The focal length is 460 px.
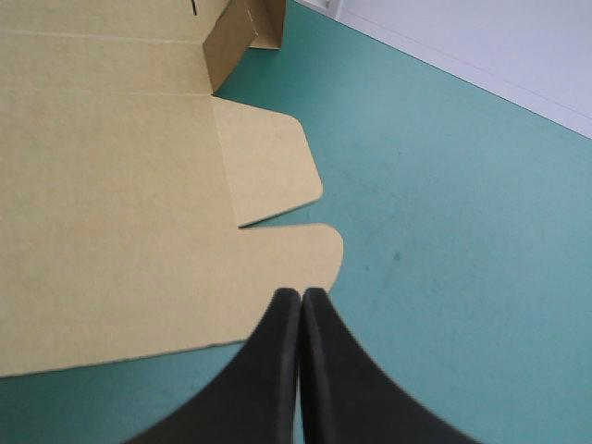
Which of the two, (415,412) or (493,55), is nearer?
(415,412)

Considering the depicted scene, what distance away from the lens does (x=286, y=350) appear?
3.43 inches

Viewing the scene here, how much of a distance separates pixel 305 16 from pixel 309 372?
66.6 cm

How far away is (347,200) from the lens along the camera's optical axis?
47.2cm

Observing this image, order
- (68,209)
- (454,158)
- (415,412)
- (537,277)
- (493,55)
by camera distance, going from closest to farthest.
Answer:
1. (415,412)
2. (68,209)
3. (537,277)
4. (454,158)
5. (493,55)

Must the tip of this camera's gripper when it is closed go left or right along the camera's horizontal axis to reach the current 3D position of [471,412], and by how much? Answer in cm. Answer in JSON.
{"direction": "right", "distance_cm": 13.7}

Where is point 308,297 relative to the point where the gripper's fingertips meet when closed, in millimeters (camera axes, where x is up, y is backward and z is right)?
(9, 12, 2)

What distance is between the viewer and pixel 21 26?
0.520m

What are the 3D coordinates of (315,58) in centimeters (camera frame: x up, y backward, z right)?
(19.1, -61.7, 2.9)

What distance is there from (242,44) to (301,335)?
17.65 inches

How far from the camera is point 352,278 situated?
1.359 feet

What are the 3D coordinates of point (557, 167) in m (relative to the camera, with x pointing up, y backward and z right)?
(0.042, -0.587, 0.334)

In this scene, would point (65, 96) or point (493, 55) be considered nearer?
point (65, 96)

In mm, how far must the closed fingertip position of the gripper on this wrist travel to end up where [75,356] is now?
265

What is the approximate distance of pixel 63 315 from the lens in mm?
338

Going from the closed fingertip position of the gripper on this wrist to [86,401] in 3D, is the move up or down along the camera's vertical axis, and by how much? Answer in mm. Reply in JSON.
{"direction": "down", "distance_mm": 103}

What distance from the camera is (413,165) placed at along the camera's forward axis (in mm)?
529

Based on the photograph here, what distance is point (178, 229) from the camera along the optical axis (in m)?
0.404

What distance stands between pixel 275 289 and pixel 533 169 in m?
0.382

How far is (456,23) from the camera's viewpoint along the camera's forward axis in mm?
643

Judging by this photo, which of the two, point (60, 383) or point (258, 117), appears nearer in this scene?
point (60, 383)

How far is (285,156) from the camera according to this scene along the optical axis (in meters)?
0.490

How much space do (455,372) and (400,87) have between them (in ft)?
1.250

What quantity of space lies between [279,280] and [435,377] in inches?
5.86

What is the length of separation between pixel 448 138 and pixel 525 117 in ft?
0.497

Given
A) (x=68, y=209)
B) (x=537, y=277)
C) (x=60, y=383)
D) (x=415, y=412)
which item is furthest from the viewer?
(x=537, y=277)

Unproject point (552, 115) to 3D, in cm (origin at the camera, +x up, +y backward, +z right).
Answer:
(12.3, -66.3, 37.1)
